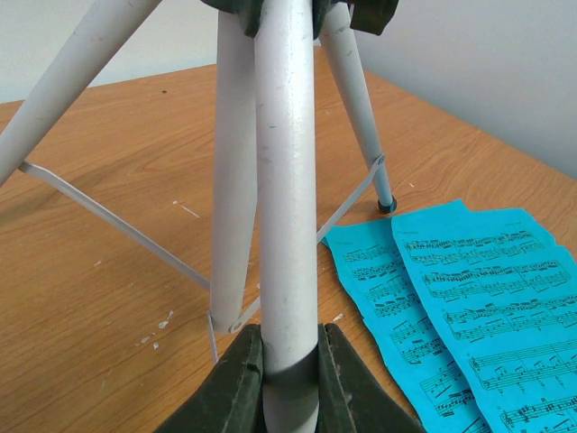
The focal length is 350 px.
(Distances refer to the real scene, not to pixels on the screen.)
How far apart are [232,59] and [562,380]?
0.334m

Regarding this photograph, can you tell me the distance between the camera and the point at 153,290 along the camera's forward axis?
0.275 metres

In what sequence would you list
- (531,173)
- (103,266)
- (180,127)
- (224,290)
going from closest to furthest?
(224,290), (103,266), (180,127), (531,173)

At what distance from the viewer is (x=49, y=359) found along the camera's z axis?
22.7 cm

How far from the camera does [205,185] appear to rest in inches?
14.59

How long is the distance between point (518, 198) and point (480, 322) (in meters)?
0.231

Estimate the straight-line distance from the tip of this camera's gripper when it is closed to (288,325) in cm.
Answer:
2.5

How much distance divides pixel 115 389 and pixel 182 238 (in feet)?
0.432

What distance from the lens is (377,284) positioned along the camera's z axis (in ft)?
1.027

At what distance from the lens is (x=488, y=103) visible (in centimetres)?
59.6

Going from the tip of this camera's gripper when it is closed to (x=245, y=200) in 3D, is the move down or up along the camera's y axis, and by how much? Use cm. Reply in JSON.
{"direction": "up", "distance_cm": 4.2}

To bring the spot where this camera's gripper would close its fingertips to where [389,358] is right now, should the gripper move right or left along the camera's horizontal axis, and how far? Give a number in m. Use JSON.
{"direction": "right", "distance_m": 0.077}

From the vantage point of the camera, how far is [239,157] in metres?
0.132

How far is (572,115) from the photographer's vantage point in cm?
52.2

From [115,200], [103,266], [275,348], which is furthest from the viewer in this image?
[115,200]

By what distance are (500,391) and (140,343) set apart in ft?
0.866

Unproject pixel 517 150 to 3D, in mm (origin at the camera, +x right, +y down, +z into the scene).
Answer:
(363, -105, 546)

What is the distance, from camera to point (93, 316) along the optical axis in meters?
0.252

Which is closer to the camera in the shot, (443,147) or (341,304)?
(341,304)

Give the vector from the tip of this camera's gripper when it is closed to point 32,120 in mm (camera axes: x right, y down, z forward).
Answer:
(-122, -81, 72)

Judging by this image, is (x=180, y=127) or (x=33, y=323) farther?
(x=180, y=127)

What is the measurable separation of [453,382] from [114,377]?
239 millimetres

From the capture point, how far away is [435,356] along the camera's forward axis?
0.272 meters

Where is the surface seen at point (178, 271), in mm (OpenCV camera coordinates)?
(-88, 45, 290)

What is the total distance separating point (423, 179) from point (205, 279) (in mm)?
306

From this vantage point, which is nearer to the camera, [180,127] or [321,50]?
[180,127]

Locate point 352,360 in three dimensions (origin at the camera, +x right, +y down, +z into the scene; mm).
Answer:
(13, 27, 67)
